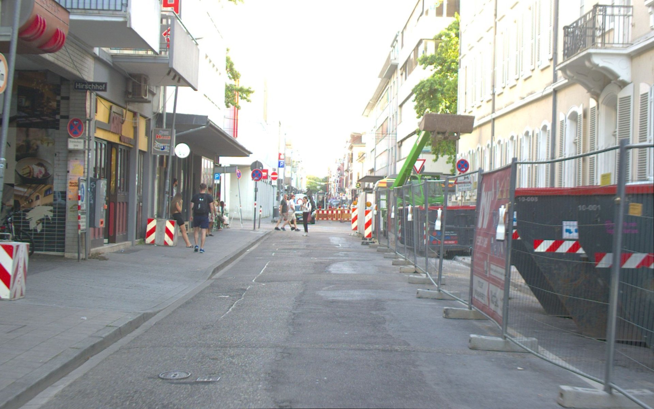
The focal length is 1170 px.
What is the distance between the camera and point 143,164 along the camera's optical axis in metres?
31.5

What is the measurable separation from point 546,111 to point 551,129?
3.99 feet

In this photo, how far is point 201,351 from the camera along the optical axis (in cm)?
1183

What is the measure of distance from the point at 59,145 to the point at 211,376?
15753 millimetres

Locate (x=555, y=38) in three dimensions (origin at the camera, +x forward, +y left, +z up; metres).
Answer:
(35.61, -7.03, 4.90)

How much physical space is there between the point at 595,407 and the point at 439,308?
30.9 feet

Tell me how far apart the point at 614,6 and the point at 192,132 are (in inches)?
575

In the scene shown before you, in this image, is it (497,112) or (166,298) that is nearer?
(166,298)

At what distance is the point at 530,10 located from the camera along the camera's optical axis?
3993cm

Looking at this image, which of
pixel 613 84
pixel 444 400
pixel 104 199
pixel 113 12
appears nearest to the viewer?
pixel 444 400

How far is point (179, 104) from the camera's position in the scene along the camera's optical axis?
36050 mm

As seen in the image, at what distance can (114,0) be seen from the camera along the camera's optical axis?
2083 centimetres

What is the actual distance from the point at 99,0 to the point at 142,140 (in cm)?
1060

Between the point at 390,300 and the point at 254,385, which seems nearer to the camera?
the point at 254,385

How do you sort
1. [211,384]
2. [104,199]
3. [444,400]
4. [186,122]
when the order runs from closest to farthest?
[444,400]
[211,384]
[104,199]
[186,122]

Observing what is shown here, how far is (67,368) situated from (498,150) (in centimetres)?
3798

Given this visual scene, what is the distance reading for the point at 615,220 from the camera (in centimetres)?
907

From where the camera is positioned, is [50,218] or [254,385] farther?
[50,218]

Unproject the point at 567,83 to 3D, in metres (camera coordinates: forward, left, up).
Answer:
(33.06, -6.87, 3.29)

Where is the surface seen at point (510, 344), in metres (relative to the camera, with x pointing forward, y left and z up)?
(12.11, -1.92, -1.49)

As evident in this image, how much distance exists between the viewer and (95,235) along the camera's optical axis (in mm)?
24418

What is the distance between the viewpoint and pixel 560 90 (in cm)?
3383

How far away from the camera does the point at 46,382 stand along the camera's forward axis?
949cm
